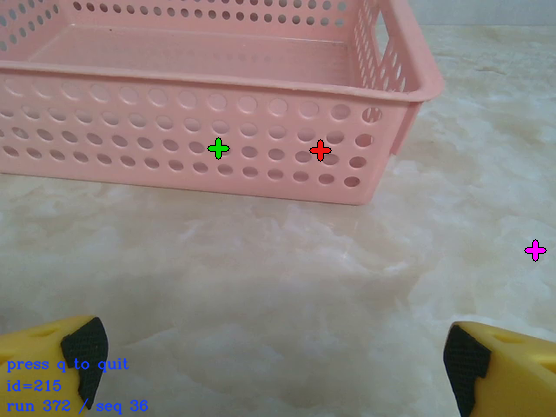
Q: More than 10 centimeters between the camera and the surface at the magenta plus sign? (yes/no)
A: Yes
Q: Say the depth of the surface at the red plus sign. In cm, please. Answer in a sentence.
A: It's 18.0 centimeters away.
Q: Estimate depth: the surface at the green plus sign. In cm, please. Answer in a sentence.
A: The surface at the green plus sign sits about 18.9 centimeters away.
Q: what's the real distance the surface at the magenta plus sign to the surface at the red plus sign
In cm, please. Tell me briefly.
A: Straight line: 13.9 centimeters.
